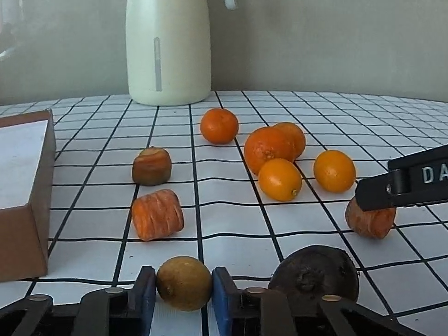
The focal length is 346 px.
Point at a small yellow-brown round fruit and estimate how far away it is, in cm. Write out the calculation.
Pixel: (184, 283)
Edge pixels: (184, 255), (184, 311)
Span in pixels = 311 - 255 = 56 px
Real span: about 2.4 cm
Depth = focal length * real span / span in pixels = 346 * 2.4 / 56 = 14.8 cm
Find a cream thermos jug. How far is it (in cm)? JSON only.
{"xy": [169, 21], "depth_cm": 44.9}
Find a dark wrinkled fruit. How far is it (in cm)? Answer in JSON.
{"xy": [313, 278], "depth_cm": 13.8}
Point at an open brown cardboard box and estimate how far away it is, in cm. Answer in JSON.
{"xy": [31, 206], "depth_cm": 16.6}
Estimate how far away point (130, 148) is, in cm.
35.7
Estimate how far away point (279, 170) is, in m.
0.24
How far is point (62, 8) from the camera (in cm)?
55.3
